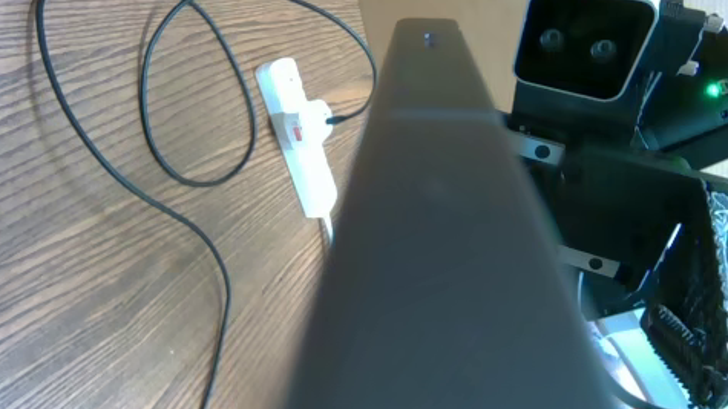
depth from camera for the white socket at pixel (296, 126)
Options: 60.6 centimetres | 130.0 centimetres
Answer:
60.6 centimetres
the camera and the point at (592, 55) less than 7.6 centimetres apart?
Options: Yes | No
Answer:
No
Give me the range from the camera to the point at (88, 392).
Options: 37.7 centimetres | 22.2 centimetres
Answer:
37.7 centimetres
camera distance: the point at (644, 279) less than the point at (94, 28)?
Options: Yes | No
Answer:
Yes
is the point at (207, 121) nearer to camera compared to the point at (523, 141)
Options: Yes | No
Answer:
No
